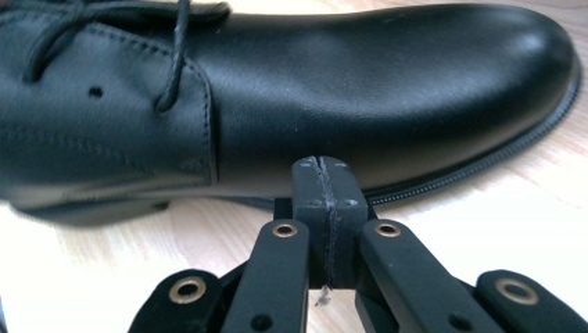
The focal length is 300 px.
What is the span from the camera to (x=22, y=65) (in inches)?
3.55

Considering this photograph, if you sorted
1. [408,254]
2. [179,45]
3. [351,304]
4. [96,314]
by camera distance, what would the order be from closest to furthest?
[408,254]
[179,45]
[351,304]
[96,314]

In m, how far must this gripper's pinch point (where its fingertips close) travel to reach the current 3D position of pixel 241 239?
0.063

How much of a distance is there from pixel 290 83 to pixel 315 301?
85mm

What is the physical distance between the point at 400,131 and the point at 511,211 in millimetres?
68

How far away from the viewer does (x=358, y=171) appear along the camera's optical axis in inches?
4.21

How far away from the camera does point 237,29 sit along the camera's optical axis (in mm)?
107

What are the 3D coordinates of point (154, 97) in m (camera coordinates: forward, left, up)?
(0.096, 0.044, 0.022)

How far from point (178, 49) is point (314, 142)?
5.2cm

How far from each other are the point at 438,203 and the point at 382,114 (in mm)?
56

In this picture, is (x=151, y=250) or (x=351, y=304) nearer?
(x=351, y=304)

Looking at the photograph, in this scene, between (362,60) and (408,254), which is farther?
(362,60)

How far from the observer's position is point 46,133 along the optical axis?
0.311 ft

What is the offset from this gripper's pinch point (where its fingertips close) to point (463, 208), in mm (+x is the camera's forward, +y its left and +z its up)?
(16, -64, -12)

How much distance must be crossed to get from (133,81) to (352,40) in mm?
75

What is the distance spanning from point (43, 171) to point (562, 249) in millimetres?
189

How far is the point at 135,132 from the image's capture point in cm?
9.8

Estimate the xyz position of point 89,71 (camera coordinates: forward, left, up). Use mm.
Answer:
(94, 64, 30)

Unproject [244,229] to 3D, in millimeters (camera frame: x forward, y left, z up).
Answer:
(156, 25, -33)

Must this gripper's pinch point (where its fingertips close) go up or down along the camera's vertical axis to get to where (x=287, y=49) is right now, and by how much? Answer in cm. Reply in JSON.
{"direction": "up", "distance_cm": 4.7}

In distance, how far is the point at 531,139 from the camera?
119mm

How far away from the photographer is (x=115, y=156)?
100mm

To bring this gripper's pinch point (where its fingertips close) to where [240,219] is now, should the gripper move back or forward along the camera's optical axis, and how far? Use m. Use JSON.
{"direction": "forward", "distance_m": 0.047}

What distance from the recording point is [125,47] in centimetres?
9.4

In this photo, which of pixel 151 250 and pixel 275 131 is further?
pixel 151 250

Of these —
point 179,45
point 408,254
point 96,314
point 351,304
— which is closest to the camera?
point 408,254

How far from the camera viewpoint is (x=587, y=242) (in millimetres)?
112
